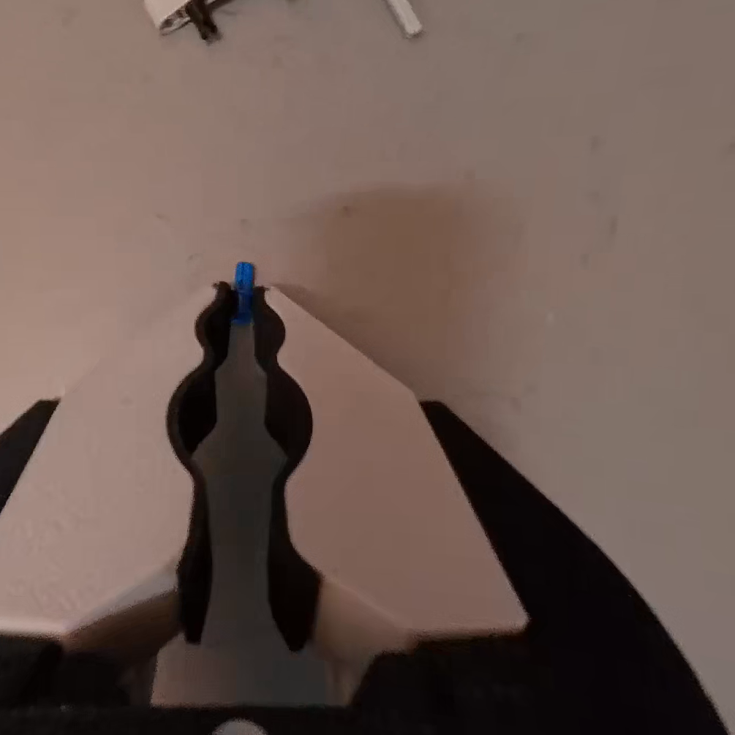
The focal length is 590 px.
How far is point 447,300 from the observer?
162mm

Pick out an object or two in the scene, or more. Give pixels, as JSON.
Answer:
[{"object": "small blue pin", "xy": [243, 279]}]

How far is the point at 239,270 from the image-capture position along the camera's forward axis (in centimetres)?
14.7

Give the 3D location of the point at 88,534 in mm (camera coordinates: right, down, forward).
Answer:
(-35, 21, 69)

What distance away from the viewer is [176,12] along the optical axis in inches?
5.66

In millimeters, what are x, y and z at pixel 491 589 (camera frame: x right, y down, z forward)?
(13, 26, 73)

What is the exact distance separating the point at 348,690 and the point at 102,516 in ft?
0.127

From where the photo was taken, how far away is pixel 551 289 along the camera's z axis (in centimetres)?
16.9

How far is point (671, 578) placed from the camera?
170 mm

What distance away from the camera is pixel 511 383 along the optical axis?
0.539ft

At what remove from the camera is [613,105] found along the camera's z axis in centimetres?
17.7

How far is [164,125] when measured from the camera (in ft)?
0.486
